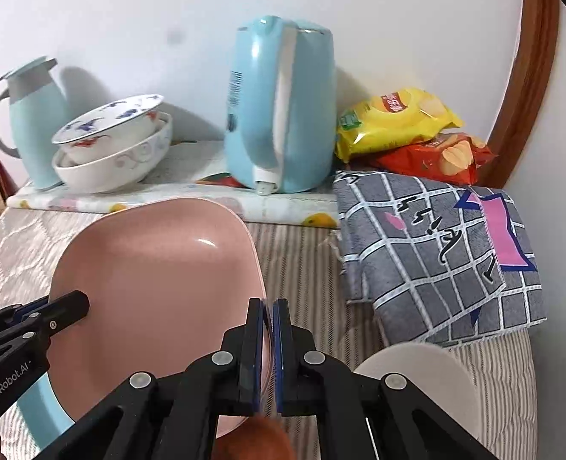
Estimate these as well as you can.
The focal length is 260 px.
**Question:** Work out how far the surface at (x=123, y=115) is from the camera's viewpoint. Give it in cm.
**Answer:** 35.8 centimetres.

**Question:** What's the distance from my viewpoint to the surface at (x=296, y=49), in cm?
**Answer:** 20.7 centimetres.

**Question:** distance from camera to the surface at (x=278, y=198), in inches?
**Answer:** 11.1 inches.

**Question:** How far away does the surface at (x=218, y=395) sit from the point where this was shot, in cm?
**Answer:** 6.0 centimetres.

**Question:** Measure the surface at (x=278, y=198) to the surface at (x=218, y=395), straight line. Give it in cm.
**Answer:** 23.5 centimetres.

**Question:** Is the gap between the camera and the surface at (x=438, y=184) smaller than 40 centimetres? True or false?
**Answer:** True.

